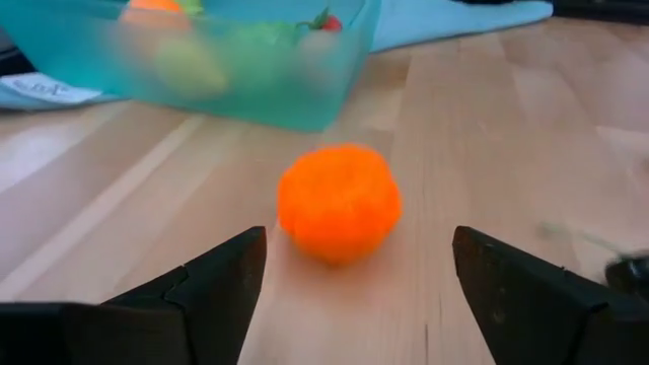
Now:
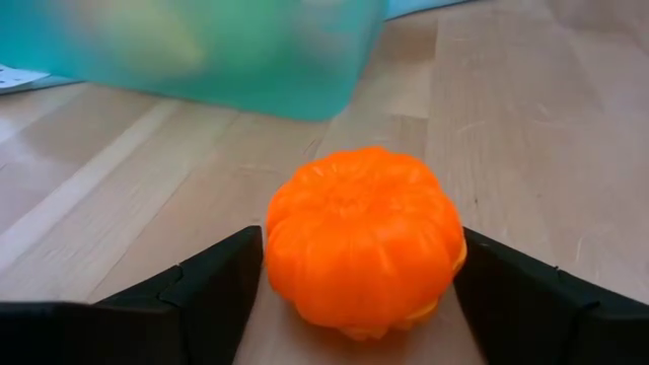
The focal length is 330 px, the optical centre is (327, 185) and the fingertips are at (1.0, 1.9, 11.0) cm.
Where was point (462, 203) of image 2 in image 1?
[414, 191]
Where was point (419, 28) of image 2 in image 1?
[396, 61]
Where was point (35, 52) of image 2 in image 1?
[92, 73]
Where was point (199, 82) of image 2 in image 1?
[222, 102]
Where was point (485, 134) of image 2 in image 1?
[436, 143]
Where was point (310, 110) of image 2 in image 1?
[306, 123]
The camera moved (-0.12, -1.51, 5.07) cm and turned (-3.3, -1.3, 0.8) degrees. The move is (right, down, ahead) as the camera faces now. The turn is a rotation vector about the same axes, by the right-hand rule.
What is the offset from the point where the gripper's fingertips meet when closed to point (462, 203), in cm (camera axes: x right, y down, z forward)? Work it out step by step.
Match in image 1: (414, 191)
Lens distortion: small
Corrected for the turn = (414, 191) rotated by (3.3, 1.3, -0.8) degrees = (422, 171)
Shift in x = 422 − 462 = -40 px
Pixels from centre = 422 − 327 = 95 px
Depth = (focal length × move right − pixels from centre × move ahead) / shift = (330 × (-0.12) − 95 × 5.07) / (-40) = (-39.6 − 481.65) / (-40) = -521.25 / (-40) = 13.0 cm
Right of the camera = (x − centre x) × depth / focal length = (462 − 327) × 13.0 / 330 = 5.3 cm
Down from the camera = (y − centre y) × depth / focal length = (203 − 185) × 13.0 / 330 = 0.7 cm
Offset = (right, down, depth) − fingertips = (5.3, 0.7, 13.0) − (1.0, 1.9, 11.0) = (4.3, -1.2, 2.0) cm
Between the fingers? no
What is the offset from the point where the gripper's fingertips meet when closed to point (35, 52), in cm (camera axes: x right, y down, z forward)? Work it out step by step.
Match in image 1: (92, 73)
Lens distortion: small
Corrected for the turn = (92, 73) rotated by (3.3, 1.3, -0.8) degrees = (97, 57)
Shift in x = 97 − 35 = 62 px
Pixels from centre = 97 − 327 = -230 px
Depth = (focal length × move right − pixels from centre × move ahead) / shift = (330 × (-0.12) − (-230) × 5.07) / 62 = (-39.6 − (-1166.1)) / 62 = 1126.5 / 62 = 18.2 cm
Right of the camera ≈ -16.3 cm
Down from the camera ≈ -7.5 cm
Offset = (right, down, depth) − fingertips = (-16.3, -7.5, 18.2) − (1.0, 1.9, 11.0) = (-17.3, -9.4, 7.2) cm
Between the fingers? no
